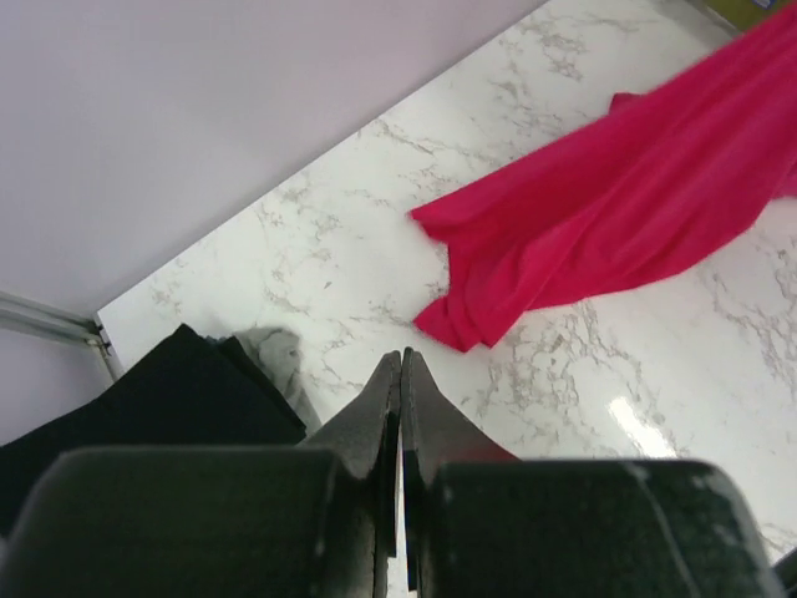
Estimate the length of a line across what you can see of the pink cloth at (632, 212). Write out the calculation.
True span: about 20.8 cm
Endpoints: (586, 127), (666, 276)
Span in the image = sqrt((666 - 586)^2 + (276 - 127)^2) = 169 px
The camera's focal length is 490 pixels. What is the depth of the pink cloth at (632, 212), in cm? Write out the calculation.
Distance from the camera = focal length * true span / span in the image = 490 * 20.8 / 169 = 60.3 cm
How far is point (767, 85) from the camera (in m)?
0.580
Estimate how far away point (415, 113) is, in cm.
69.3
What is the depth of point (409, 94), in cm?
70.4
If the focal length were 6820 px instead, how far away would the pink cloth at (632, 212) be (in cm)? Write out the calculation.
Distance from the camera = focal length * true span / span in the image = 6820 * 20.8 / 169 = 839.4 cm
